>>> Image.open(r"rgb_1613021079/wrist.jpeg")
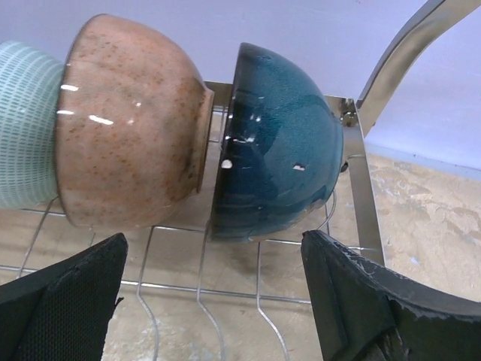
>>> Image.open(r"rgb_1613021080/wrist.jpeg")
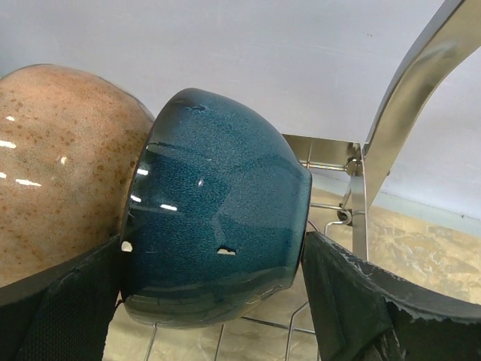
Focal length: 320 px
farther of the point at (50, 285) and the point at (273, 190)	the point at (273, 190)
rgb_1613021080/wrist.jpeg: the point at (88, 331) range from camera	10.2 centimetres
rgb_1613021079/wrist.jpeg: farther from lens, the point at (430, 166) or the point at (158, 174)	the point at (430, 166)
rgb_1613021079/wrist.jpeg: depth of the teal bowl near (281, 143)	15.6 centimetres
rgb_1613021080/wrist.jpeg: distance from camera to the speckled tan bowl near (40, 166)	12.6 centimetres
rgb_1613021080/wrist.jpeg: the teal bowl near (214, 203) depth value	11.7 centimetres
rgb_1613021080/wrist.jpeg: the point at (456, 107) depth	22.2 centimetres
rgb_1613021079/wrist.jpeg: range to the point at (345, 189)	31.2 centimetres
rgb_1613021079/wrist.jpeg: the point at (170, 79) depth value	15.9 centimetres
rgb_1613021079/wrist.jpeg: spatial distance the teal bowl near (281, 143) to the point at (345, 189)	17.8 centimetres
